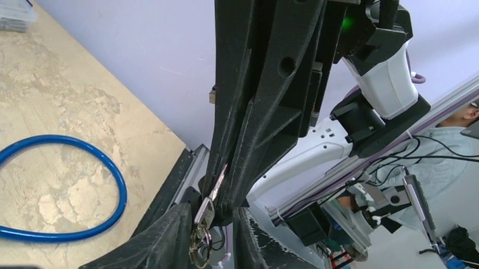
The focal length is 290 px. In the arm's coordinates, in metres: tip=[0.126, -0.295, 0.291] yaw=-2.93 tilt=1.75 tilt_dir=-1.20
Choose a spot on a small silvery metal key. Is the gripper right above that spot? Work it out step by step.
Small silvery metal key: at (201, 239)
Where the gripper would land: (211, 211)
Error right in the image ≈ 0.000 m
Error up in the image ≈ -0.015 m
Image right, in the arm's axes = (cos(yaw), sin(yaw)) = (cos(-2.93), sin(-2.93)) = (-0.978, -0.210)
Image up, in the arm's axes = (-sin(yaw), cos(yaw)) = (0.210, -0.978)
Move = error right × image right + error up × image up = 0.000 × (-0.978, -0.210) + (-0.015) × (0.210, -0.978) = (-0.003, 0.015) m
Target = tip + move = (0.126, -0.295) + (-0.003, 0.015) = (0.123, -0.280) m
Distance to move = √((-0.003)² + 0.015²) = 0.015 m
Lined up (within 0.02 m)? 0.015 < 0.02, so yes
